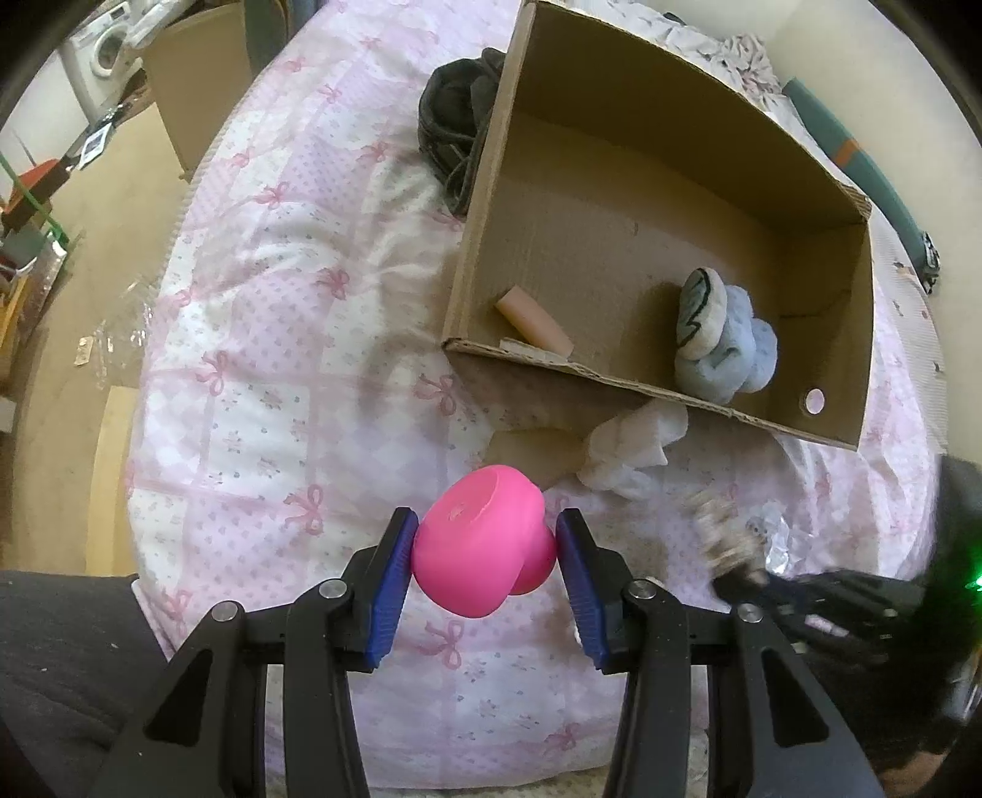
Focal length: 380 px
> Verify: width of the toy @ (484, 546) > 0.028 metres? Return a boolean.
True
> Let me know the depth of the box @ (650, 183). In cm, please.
21.8 centimetres.
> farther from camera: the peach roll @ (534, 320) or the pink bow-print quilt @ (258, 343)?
The peach roll.
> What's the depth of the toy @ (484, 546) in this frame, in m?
0.089 metres.
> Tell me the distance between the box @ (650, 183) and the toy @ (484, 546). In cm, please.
26.7 centimetres.
